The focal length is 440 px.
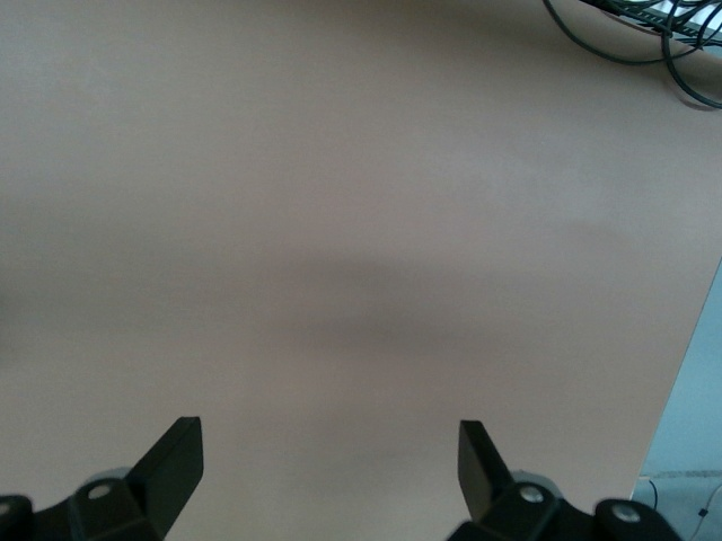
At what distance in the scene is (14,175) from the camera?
0.457 metres

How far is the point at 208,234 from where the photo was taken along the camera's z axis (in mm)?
521

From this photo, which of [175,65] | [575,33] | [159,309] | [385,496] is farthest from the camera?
[385,496]

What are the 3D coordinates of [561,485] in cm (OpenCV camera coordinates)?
(35.3, 38.1, 77.4)

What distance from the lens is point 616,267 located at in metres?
0.695

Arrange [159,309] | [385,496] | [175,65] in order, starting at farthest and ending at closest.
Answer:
[385,496] → [159,309] → [175,65]

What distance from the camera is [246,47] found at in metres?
0.486

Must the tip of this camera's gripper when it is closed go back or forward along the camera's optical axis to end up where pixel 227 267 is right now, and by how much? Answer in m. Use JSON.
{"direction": "forward", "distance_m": 0.372}

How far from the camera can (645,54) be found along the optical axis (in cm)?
62.0

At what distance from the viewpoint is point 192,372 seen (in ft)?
1.816

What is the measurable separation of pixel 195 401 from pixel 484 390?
42.4 cm

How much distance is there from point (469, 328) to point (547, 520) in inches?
22.21

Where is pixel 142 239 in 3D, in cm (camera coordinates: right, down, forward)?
(-25.6, -3.8, 50.3)

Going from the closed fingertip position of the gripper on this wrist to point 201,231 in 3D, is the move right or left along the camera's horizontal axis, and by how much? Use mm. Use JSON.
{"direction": "left", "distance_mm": 182}

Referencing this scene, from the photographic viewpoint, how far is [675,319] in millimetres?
755

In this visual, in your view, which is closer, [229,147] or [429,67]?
[229,147]

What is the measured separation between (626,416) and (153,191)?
0.842 m

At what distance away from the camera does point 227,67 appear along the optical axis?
486 millimetres

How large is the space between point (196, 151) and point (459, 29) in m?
0.356

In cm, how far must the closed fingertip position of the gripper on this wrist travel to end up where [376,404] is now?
49.0

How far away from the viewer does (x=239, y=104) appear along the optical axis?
1.633 ft

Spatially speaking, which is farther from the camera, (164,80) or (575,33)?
(575,33)

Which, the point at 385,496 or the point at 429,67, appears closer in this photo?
the point at 429,67

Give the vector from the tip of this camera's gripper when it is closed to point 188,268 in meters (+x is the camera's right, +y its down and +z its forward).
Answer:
(-0.200, -0.064, 0.361)

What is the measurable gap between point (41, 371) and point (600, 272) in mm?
784

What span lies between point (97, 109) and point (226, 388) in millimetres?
359

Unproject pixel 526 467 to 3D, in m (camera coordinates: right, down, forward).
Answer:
(0.278, 0.334, 0.741)
